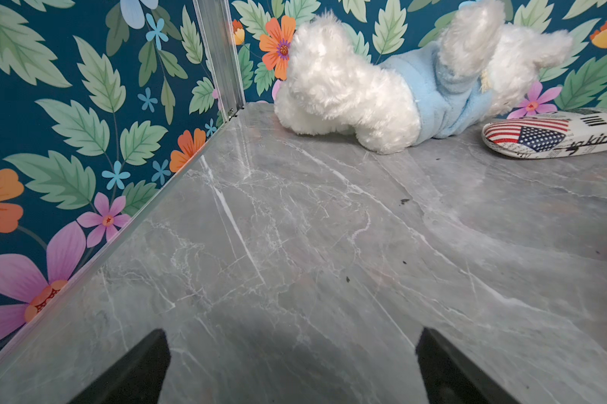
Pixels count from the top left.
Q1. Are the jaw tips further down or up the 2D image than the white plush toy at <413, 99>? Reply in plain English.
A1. The jaw tips are further down in the 2D image.

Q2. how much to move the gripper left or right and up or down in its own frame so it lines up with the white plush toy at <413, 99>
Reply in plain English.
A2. In gripper coordinates, pointing the fingers straight at the white plush toy at <413, 99> calls for a shift of 12.5 cm to the right and 5.1 cm up.

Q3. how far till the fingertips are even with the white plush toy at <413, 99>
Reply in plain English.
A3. Measured along the approach axis, the fingertips are short of the white plush toy at <413, 99> by 23.1 cm.

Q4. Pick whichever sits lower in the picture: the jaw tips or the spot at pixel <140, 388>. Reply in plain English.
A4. The spot at pixel <140, 388> is lower in the picture.

